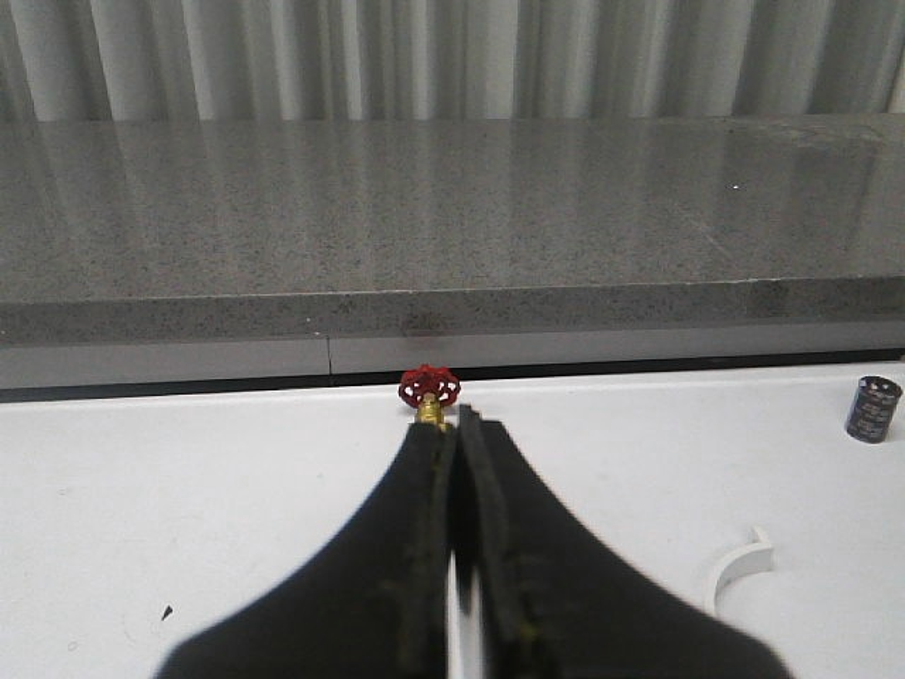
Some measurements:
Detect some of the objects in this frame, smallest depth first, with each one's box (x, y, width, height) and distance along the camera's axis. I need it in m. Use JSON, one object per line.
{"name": "white curved plastic part", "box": [703, 526, 70, 91], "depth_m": 0.436}
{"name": "black cylinder", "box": [846, 376, 56, 67], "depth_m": 0.537}
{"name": "red and gold valve", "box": [399, 364, 62, 66], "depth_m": 0.575}

